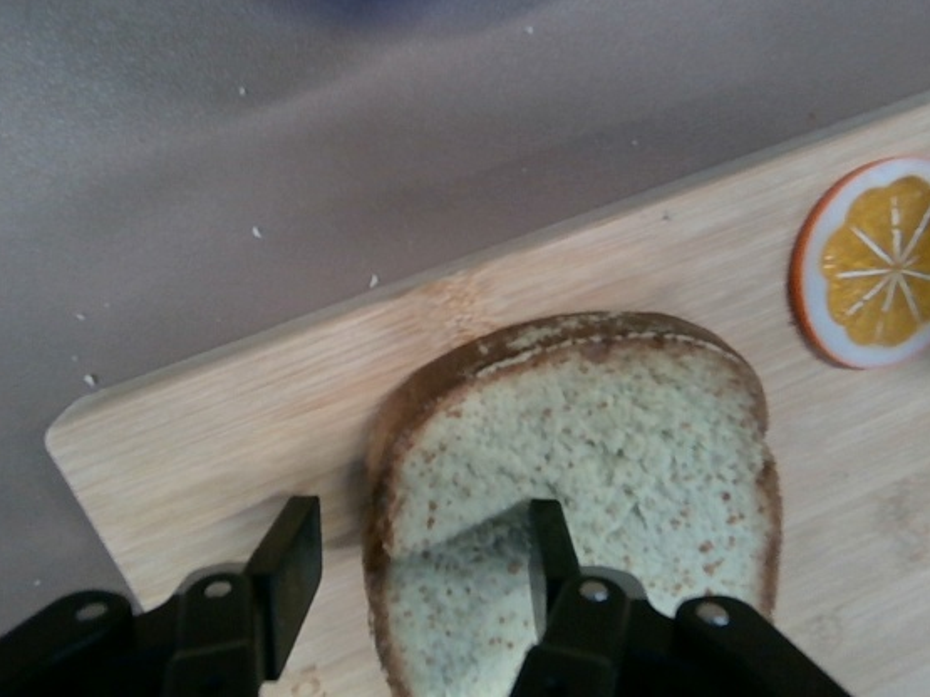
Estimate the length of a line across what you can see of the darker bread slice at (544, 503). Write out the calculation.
True size ≈ 10.4 cm
Edges: (366, 531), (773, 468)
Size in the image = √((773 − 366)² + (531 − 468)²) = 412 px
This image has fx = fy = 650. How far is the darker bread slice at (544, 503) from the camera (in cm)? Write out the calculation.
Depth = focal length × true size ÷ size in the image = 650 × 10.4 ÷ 412 = 16.4 cm
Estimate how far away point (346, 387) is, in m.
0.16
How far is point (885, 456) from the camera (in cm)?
19.6
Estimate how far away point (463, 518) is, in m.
0.15
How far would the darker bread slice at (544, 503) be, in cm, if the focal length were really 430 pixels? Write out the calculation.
Depth = focal length × true size ÷ size in the image = 430 × 10.4 ÷ 412 = 10.9 cm
